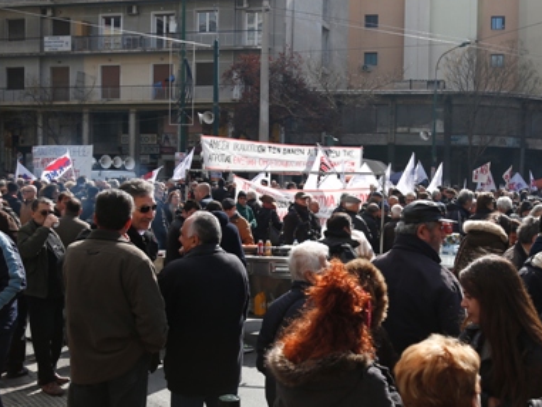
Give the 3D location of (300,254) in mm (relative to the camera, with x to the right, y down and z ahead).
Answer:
(166, 278, 4804)

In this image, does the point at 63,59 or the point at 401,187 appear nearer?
the point at 401,187

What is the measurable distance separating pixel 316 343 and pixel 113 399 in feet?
7.39

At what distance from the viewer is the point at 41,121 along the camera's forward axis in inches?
2049

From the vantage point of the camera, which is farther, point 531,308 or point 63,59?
point 63,59

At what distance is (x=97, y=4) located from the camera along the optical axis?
5120cm

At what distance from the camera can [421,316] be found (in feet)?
16.6

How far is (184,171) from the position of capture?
820 inches

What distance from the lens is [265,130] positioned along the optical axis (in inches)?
1044

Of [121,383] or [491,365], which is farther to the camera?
[121,383]

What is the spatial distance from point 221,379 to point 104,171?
40.0 metres

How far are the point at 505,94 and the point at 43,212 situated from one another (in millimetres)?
41797

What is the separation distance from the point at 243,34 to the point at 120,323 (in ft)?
144

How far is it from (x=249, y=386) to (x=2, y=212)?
287 cm

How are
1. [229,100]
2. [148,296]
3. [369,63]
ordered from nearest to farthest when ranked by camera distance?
[148,296] < [229,100] < [369,63]

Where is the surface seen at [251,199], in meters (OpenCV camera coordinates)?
(-0.34, -0.06, 15.79)

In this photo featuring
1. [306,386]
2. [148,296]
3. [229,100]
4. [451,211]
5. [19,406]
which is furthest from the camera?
[229,100]

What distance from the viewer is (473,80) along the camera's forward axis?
47.7 meters

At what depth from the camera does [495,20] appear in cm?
5878

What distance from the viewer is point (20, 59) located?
52637 millimetres

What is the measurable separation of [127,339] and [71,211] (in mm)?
4398

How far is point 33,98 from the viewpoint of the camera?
5164 cm

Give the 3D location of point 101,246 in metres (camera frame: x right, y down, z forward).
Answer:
(-0.97, 0.25, 5.19)
